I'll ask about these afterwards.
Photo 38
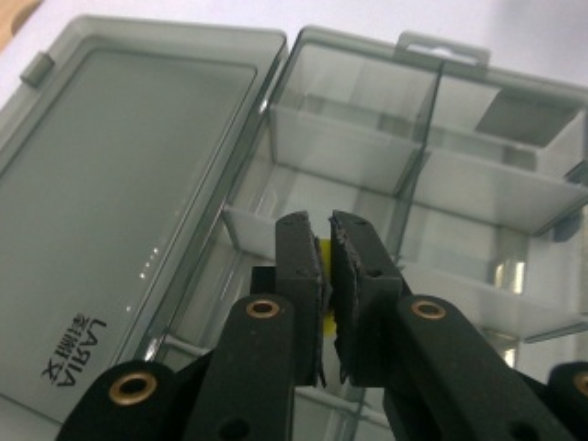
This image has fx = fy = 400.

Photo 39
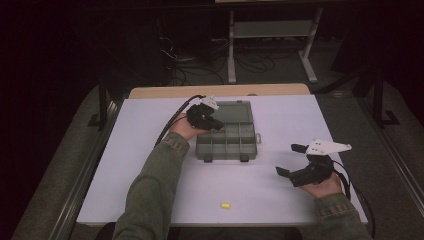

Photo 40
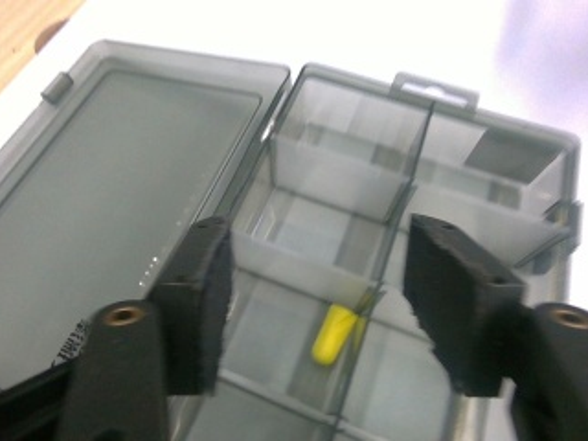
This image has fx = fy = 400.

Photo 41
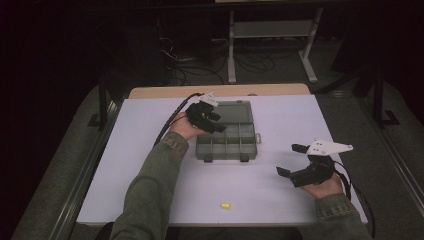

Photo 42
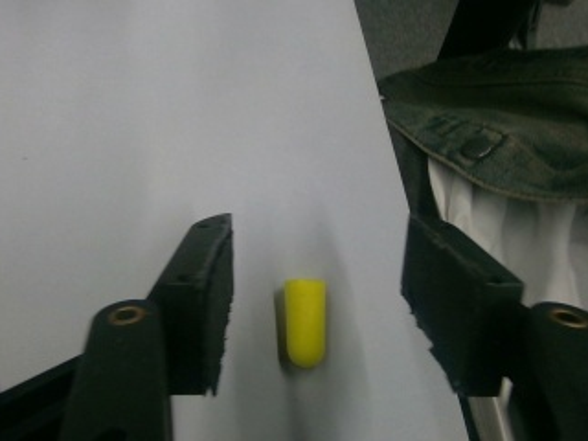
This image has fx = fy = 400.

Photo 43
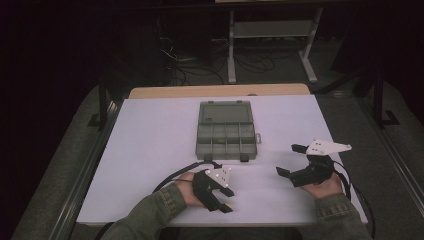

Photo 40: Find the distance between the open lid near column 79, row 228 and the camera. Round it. About 20cm.
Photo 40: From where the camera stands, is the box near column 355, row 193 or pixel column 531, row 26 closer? The box near column 355, row 193.
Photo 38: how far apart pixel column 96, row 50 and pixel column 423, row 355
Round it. About 25cm.
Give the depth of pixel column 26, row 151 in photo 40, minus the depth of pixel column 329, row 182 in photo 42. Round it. 7cm.
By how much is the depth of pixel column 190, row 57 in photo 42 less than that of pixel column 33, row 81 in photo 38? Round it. 6cm.
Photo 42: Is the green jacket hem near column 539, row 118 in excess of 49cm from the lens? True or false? False.
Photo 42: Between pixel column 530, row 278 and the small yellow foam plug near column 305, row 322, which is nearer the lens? The small yellow foam plug near column 305, row 322.
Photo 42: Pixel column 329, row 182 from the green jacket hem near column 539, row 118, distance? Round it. About 23cm.
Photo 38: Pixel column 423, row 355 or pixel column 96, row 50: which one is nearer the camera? Pixel column 423, row 355.
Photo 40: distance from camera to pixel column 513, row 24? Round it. About 27cm.
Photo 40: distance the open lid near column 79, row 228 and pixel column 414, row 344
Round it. About 17cm.
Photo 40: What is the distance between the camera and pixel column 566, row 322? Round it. About 7cm.
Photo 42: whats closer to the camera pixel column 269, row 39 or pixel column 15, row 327 Pixel column 15, row 327.
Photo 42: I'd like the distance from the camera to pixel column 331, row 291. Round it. About 13cm.
